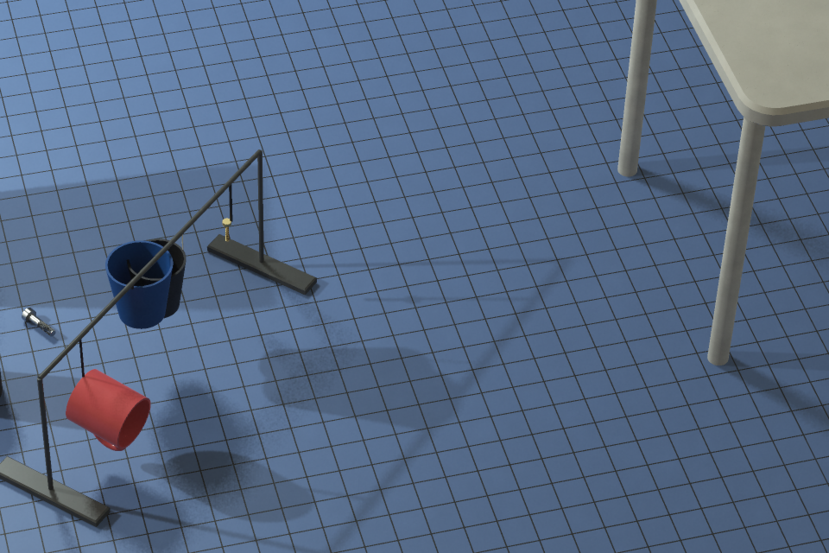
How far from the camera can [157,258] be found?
3.416 m

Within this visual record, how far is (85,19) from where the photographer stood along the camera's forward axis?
4080mm

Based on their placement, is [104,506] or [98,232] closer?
[104,506]

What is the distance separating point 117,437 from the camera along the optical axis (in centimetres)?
334.6

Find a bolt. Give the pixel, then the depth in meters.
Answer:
(32, 317), 3.617 meters

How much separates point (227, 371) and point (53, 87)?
24.74 inches

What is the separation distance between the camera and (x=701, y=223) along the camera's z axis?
3.802 m

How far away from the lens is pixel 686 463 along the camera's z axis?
3485 mm

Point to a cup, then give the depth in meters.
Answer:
(140, 299), 3.411 meters

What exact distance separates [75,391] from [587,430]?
66.7 cm

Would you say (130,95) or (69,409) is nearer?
(69,409)

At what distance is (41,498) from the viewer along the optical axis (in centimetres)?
340.8

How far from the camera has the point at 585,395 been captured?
3564mm

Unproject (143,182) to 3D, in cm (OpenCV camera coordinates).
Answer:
(-38.2, -13.2, 383.0)

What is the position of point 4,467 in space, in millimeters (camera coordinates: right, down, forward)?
(-519, 242, 3432)

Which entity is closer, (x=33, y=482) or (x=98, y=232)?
(x=33, y=482)

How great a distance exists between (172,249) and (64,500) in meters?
0.352

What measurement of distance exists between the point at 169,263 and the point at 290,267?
0.990 ft

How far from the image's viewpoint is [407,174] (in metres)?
3.857
